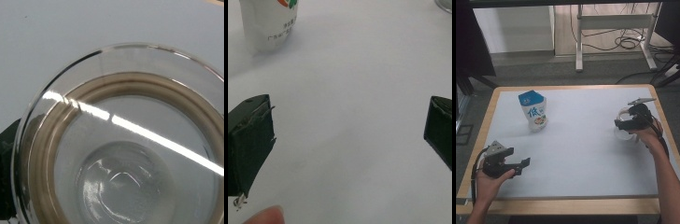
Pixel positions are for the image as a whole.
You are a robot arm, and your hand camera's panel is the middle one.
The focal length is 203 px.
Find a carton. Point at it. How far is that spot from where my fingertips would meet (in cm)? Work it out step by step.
Where the fingertips would meet: at (344, 103), depth ≈ 10.8 cm
Carton: at (270, 24), depth ≈ 20.0 cm
Ahead = object depth - fingertip depth = 20.0 - 10.8 = 9.2 cm
Right of the fingertips ≈ -7.0 cm
Down from the fingertips ≈ -8.2 cm
Total distance = √(ahead² + right² + down²) = √(9.2² + (-7.0)² + (-8.2)²) = 14.2 cm
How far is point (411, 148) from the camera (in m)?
0.186
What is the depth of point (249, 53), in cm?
22.0
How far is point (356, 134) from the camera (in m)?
0.184
